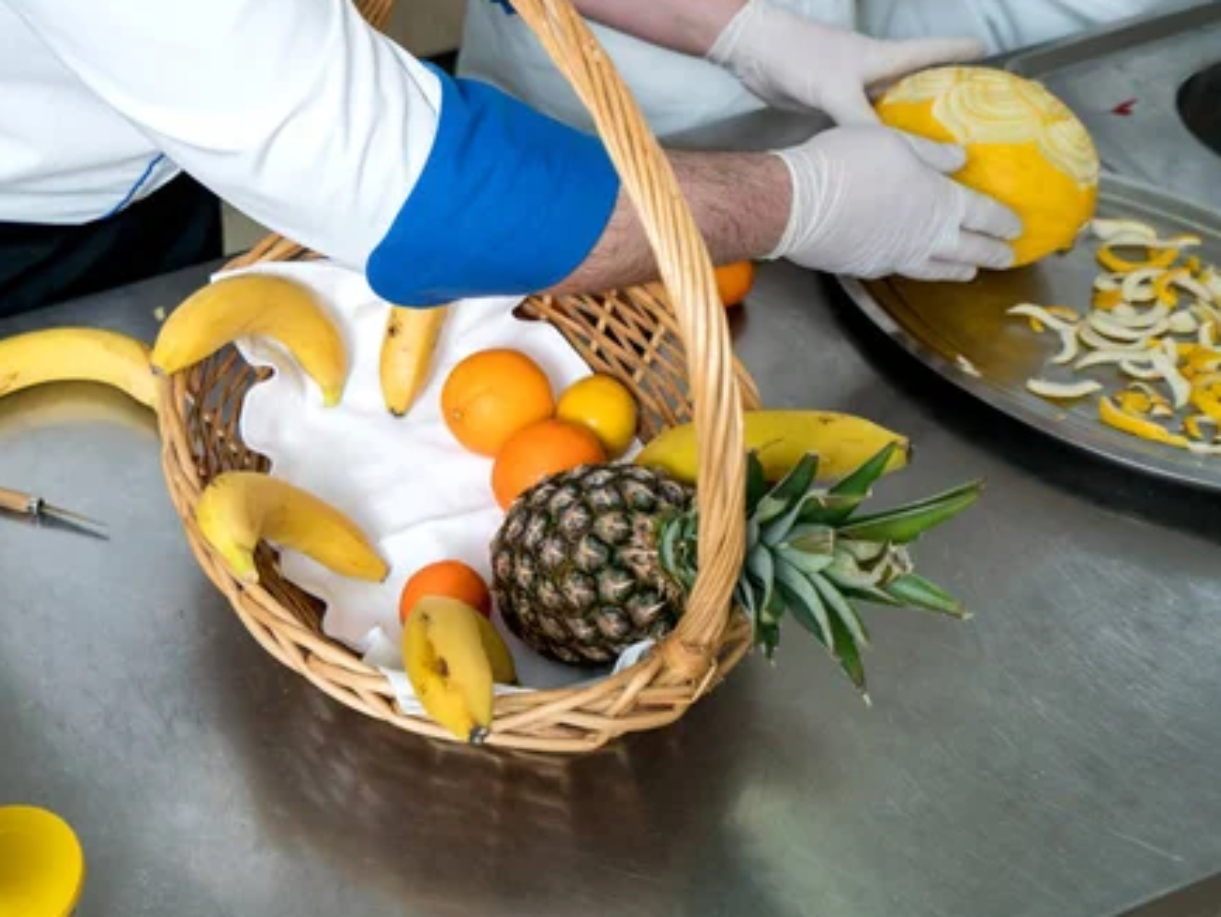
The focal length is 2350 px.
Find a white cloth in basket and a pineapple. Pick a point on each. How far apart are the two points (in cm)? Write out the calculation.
White cloth in basket: at (392, 459), depth ≈ 151.5 cm
Pineapple: at (642, 558), depth ≈ 131.9 cm
Gap in the image plane ≈ 14.8 cm
Depth gap = 151.5 - 131.9 = 19.6 cm
Distance = sqrt(gap in the image plane^2 + depth gap^2) = sqrt(14.8^2 + 19.6^2) = 24.6 cm
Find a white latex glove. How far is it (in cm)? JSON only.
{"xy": [822, 60], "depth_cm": 181.3}
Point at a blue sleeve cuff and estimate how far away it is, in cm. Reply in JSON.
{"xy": [496, 203], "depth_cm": 136.4}
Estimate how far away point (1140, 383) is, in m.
1.61
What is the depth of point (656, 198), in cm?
123.9
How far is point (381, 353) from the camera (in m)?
1.55
